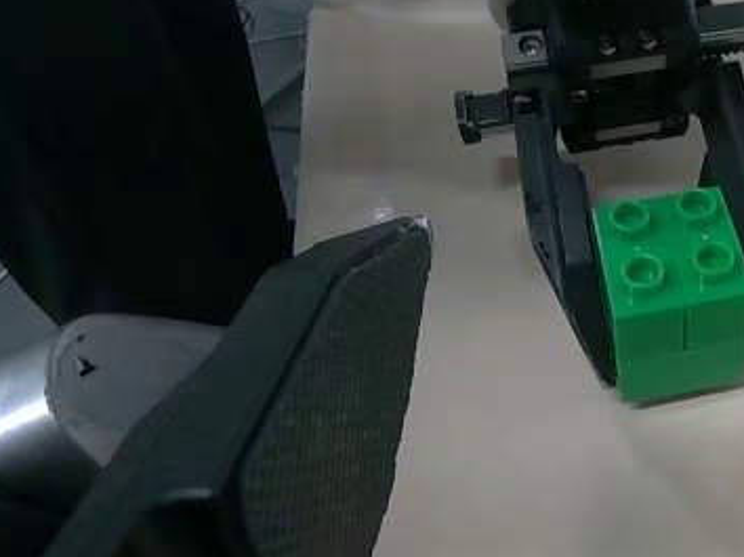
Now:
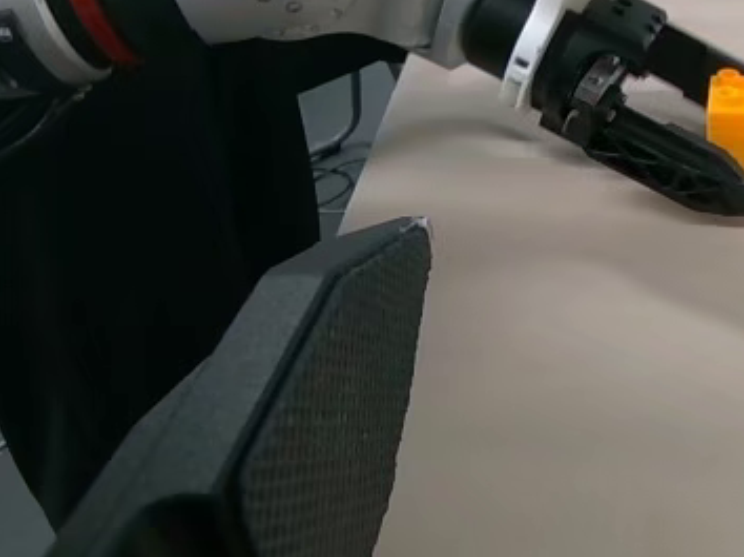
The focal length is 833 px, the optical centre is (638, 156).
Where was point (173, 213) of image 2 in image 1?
[100, 9]
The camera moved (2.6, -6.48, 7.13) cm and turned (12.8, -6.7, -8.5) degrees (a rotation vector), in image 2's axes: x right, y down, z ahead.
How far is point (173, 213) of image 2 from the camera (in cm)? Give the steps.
Same point in image 1: (100, 9)
Lens distortion: too large to triangulate
Depth by eye ~ 64.0 cm
